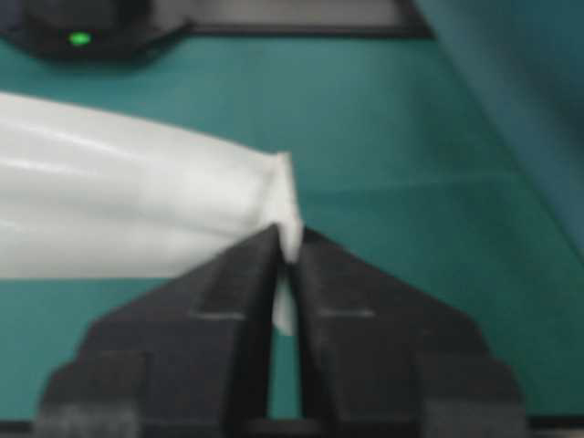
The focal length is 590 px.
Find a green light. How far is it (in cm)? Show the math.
Position in the image: (80, 39)
Edge pixels: (67, 39), (91, 39)
Size in pixels = 91 − 67 = 24 px
Real size ≈ 2.0 cm
Distance from the camera = focal length × real size ÷ size in pixels = 590 × 2.0 ÷ 24 = 49.2 cm
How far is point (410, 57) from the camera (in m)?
0.600
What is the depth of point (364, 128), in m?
0.509
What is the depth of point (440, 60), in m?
0.602
